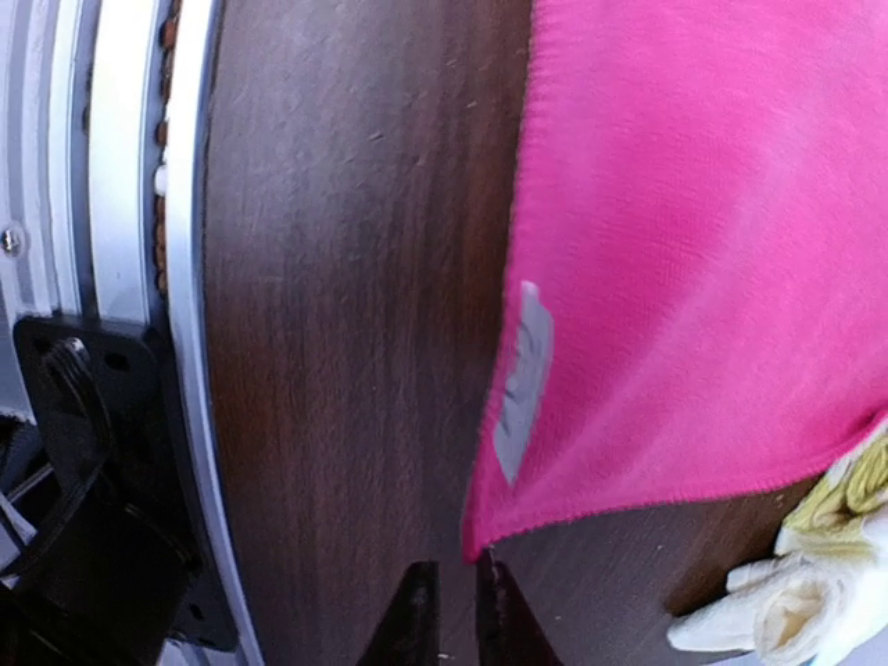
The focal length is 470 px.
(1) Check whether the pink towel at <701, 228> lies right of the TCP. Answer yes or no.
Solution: yes
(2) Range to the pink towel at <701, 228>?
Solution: 12.6 cm
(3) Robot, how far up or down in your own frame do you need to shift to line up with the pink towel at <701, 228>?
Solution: up by 6.5 cm
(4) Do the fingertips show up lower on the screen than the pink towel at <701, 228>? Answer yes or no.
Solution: yes
